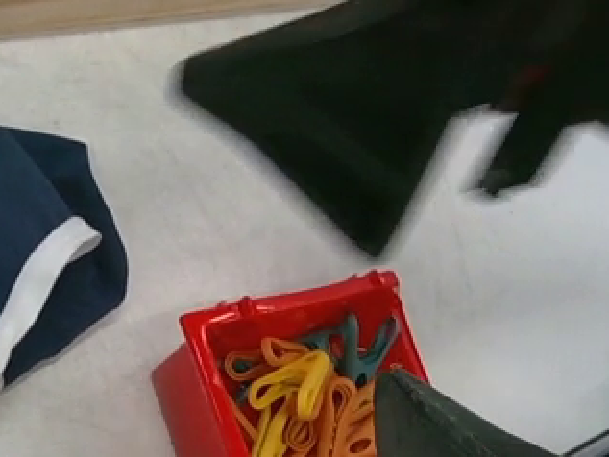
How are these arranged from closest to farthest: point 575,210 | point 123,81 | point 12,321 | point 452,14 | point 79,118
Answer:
point 452,14 → point 12,321 → point 79,118 → point 123,81 → point 575,210

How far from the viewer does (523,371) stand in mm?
580

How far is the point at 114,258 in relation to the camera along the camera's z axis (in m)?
0.41

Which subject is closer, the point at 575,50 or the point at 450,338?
the point at 575,50

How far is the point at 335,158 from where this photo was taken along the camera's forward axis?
7.73 inches

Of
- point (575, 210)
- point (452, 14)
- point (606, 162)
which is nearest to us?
point (452, 14)

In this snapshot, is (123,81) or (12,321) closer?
(12,321)

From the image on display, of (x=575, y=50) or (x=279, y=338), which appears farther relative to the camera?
(x=279, y=338)

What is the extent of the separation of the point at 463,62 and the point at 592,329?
522 millimetres

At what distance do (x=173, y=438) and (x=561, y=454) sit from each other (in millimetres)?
308

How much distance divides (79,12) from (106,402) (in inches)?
9.89

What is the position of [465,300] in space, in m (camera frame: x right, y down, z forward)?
(0.118, 0.055, 0.581)

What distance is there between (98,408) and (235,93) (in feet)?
0.83

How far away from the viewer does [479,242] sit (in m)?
0.62

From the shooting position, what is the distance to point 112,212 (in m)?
0.45

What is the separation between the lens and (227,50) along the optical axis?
19.7 cm

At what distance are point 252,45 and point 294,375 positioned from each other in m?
0.26

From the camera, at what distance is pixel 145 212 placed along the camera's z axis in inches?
18.31

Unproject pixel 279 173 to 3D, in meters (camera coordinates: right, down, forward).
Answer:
(-0.007, -0.015, 0.208)

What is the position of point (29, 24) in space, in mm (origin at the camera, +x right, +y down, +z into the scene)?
(-172, -128, 465)

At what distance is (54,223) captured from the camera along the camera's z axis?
0.37 metres

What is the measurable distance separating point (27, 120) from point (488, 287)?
36.0 cm

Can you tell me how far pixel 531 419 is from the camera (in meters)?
0.56
